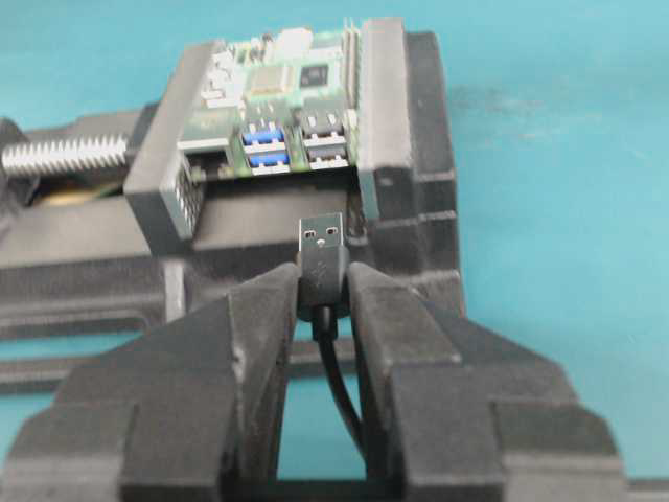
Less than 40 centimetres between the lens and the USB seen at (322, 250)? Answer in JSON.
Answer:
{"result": true}
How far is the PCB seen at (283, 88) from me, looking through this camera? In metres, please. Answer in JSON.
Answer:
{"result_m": 0.250}
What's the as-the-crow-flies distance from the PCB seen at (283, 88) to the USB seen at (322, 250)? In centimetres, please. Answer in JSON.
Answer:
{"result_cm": 10.4}
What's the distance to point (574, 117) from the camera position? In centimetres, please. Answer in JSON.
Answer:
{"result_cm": 30.7}
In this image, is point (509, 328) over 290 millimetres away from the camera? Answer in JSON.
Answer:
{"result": false}
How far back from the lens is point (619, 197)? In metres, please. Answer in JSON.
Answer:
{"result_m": 0.263}
